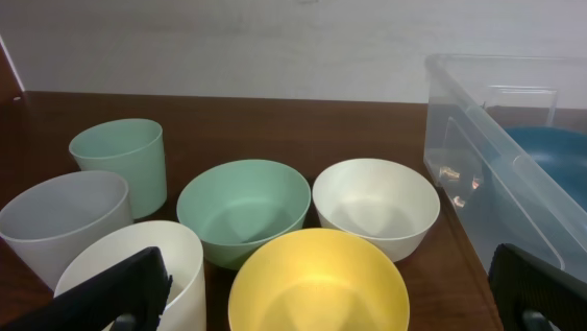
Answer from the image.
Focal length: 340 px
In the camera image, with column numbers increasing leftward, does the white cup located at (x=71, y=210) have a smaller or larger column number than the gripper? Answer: larger
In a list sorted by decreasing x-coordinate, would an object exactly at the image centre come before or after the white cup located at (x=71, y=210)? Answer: before
